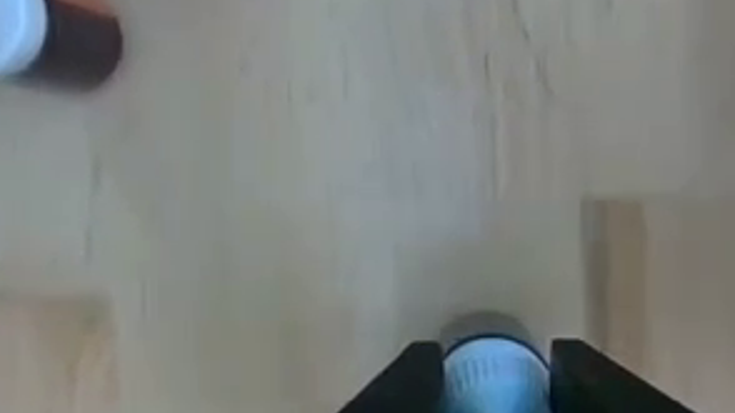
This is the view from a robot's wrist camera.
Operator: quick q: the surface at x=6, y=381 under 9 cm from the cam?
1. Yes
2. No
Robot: 2
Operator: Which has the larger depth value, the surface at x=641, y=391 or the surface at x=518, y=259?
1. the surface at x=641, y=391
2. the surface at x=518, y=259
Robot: 2
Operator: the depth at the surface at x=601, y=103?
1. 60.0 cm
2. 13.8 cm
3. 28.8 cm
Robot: 2
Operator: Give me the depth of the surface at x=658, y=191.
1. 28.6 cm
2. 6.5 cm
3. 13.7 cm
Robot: 3
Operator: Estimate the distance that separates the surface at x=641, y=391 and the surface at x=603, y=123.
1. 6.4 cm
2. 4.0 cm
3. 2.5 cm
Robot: 1
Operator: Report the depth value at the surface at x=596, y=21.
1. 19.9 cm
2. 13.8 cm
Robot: 2
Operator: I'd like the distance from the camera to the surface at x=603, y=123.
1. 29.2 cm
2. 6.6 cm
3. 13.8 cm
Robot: 3
